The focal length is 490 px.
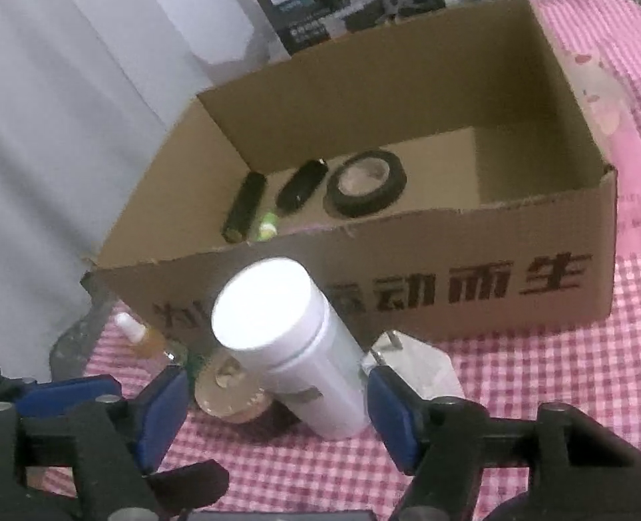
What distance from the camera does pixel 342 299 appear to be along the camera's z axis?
27.2cm

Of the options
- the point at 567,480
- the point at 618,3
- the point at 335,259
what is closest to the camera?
the point at 567,480

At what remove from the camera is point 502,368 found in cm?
26.2

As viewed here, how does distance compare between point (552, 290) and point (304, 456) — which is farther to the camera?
point (304, 456)

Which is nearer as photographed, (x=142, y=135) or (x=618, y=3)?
(x=618, y=3)

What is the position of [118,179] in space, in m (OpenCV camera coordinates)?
(-0.611, -0.246, 1.413)

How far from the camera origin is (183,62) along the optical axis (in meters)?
1.440

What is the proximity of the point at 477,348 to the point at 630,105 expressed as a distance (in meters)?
0.247

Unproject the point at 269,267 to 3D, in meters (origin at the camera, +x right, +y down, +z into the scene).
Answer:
(-0.024, 0.003, 0.236)

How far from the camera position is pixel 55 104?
121.8cm

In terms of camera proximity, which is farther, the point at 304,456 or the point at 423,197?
the point at 423,197

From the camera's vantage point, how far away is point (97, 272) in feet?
0.984

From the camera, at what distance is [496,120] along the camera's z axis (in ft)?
1.300

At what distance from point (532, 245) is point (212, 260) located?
16.2 centimetres

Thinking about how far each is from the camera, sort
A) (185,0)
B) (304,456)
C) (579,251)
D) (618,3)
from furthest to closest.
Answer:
(185,0) → (618,3) → (304,456) → (579,251)

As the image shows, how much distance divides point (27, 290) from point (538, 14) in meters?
1.315

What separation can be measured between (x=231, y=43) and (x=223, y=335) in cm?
165.6

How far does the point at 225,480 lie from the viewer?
17.2 centimetres

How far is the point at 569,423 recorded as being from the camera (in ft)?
0.262

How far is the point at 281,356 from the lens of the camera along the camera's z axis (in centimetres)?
21.3

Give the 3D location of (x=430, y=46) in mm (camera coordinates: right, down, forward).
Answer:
(90, -168, 361)

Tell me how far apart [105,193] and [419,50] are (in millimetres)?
1250

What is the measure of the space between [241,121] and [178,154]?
0.259ft
